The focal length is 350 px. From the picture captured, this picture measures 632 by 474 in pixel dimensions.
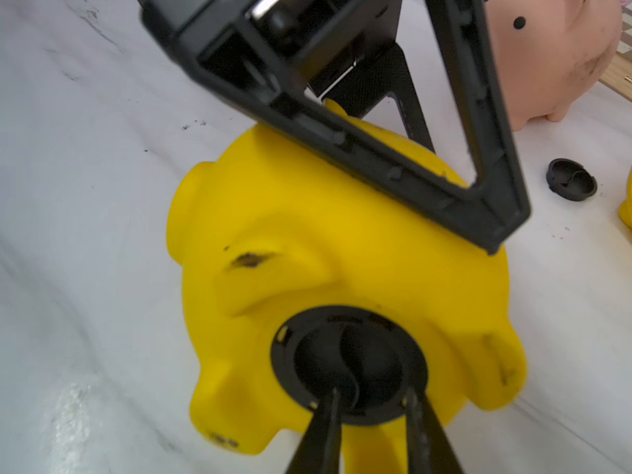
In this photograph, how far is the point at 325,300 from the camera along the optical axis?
0.283 feet

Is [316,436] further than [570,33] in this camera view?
No

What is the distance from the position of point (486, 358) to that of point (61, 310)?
0.185 metres

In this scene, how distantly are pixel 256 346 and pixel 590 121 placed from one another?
0.341 m

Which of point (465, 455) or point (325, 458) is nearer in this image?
point (325, 458)

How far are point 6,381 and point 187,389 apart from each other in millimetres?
70

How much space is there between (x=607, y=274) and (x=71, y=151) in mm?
338

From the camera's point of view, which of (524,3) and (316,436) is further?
(524,3)

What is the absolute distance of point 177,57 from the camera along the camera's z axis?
0.072 metres

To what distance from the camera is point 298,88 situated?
0.244 ft

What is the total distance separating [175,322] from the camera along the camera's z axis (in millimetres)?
178

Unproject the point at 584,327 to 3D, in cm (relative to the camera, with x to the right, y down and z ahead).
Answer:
(14.8, 4.7, 17.4)

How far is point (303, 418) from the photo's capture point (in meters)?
0.114

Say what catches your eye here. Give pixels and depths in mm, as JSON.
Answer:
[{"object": "table", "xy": [44, 239], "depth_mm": 204}]

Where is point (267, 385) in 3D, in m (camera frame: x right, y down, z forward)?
(-0.013, 0.040, 0.109)

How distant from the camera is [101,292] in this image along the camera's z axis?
7.38 inches

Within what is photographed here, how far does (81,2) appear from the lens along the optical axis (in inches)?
13.65

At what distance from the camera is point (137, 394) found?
162 mm
